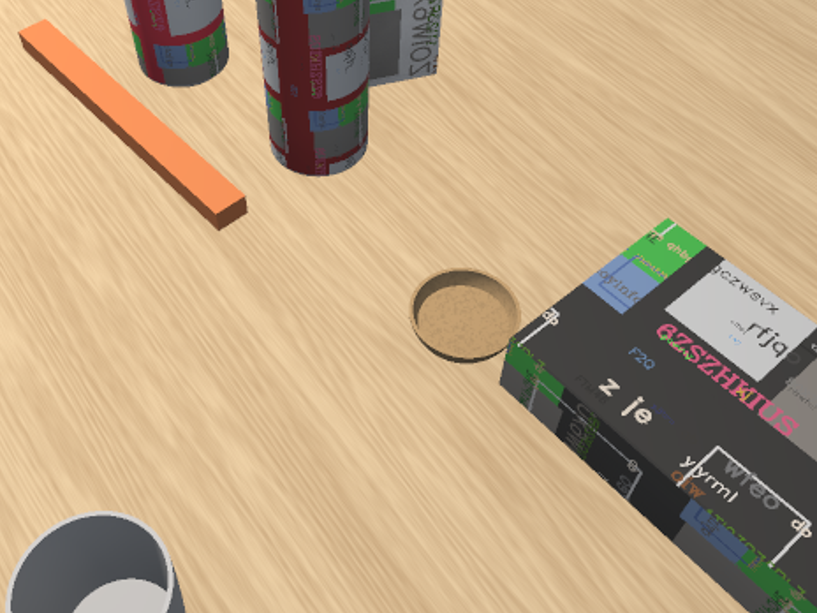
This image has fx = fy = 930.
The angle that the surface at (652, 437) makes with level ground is 0°.
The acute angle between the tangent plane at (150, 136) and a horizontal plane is 1°.
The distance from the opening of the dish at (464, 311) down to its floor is 0.9 centimeters.
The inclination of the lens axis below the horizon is 54°.
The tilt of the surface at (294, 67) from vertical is 0°.
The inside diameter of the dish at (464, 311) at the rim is 4.8 centimeters.
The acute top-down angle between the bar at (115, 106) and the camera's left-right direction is 46°.
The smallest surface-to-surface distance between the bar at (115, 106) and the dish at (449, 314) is 10.2 centimeters.
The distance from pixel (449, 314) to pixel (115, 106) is 22.1 centimeters.
